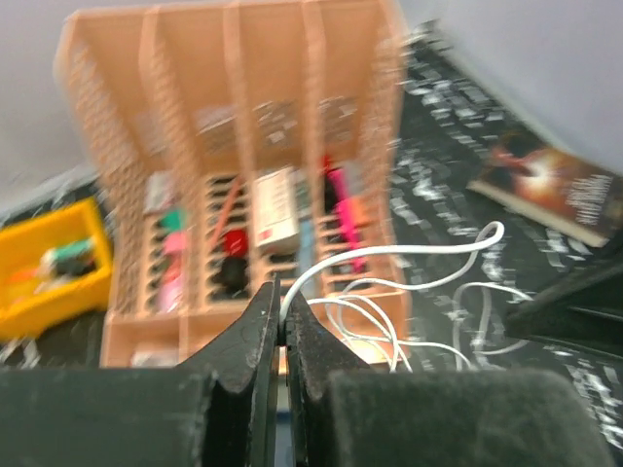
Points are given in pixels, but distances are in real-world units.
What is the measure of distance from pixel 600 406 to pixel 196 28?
0.620m

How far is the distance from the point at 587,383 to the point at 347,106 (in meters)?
0.450

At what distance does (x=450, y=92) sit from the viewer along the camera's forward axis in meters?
0.758

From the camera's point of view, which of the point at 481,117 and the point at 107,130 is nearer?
the point at 107,130

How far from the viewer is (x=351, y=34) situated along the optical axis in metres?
0.469

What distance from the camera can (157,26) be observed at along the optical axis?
0.420 meters

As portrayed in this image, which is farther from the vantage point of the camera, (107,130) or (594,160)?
(594,160)

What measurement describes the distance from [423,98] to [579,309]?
585 mm

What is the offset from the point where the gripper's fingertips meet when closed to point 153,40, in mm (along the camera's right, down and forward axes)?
(-145, -210, 257)

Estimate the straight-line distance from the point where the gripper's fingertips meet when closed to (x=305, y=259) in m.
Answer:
0.415

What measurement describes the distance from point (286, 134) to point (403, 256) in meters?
0.235

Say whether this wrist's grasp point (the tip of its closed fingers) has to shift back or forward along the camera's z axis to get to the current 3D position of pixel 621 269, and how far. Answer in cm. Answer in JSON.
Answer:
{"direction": "forward", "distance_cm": 7.1}

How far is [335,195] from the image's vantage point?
0.609m

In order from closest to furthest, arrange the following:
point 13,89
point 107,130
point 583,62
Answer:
point 107,130, point 13,89, point 583,62

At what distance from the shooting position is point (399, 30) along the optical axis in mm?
416

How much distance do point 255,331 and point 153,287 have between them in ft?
1.646

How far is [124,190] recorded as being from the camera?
51.5 centimetres

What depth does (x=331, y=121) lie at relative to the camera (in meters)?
0.583

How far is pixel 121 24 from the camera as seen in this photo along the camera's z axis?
1.377ft

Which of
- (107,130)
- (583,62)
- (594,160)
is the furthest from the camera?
(594,160)

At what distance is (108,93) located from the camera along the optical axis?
1.582 feet

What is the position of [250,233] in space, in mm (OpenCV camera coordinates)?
(-85, 1, 581)

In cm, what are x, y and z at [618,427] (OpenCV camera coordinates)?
(34.8, 22.0, 49.0)

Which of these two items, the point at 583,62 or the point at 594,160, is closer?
the point at 583,62

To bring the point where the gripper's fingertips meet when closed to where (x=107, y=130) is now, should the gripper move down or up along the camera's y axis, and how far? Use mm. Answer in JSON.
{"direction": "up", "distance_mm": 139}

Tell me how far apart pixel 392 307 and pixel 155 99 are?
1.123 feet

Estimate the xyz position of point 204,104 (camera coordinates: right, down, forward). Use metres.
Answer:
(-0.136, -0.164, 0.528)
